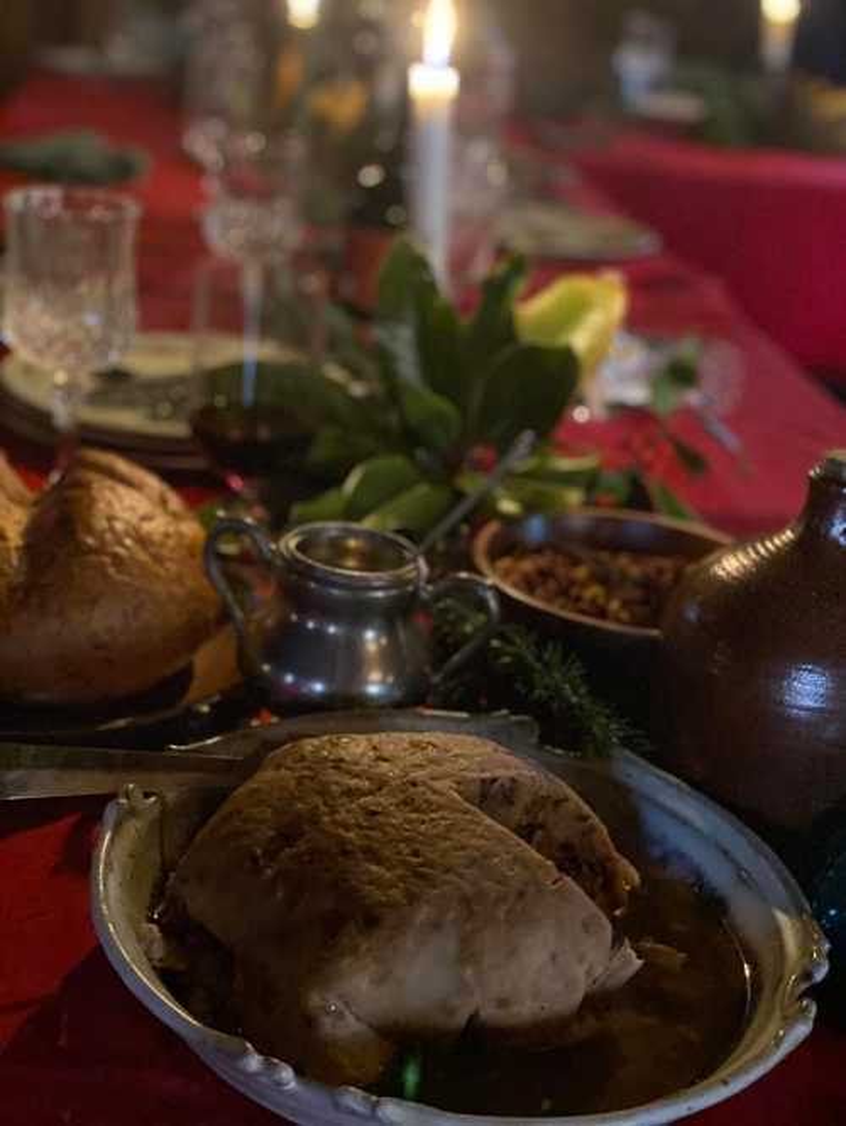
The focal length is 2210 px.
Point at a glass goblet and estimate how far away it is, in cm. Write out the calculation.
Location: (252, 382)
Edge pixels: (252, 514), (259, 267)
Span in pixels = sqrt((259 - 252)^2 + (514 - 267)^2) = 247 px
Real span: about 15.4 cm
Depth = focal length * real span / span in pixels = 2210 * 15.4 / 247 = 137.8 cm
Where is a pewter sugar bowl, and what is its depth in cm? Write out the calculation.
Location: (342, 617)
Edge pixels: (210, 577), (481, 644)
Span in pixels = sqrt((481 - 210)^2 + (644 - 577)^2) = 279 px
Real span: about 13.8 cm
Depth = focal length * real span / span in pixels = 2210 * 13.8 / 279 = 109.3 cm
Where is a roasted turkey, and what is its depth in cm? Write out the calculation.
Location: (405, 900)
Edge pixels: (168, 896), (625, 903)
Span in pixels = sqrt((625 - 168)^2 + (903 - 896)^2) = 457 px
Real span: about 18.8 cm
Depth = focal length * real span / span in pixels = 2210 * 18.8 / 457 = 90.9 cm
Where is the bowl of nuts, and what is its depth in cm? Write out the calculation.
Location: (593, 573)
Edge pixels: (477, 567), (721, 546)
Span in pixels = sqrt((721 - 477)^2 + (567 - 546)^2) = 245 px
Real span: about 13.4 cm
Depth = focal length * real span / span in pixels = 2210 * 13.4 / 245 = 120.9 cm
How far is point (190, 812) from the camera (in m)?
0.972
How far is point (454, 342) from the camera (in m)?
1.359
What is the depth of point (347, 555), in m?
1.130
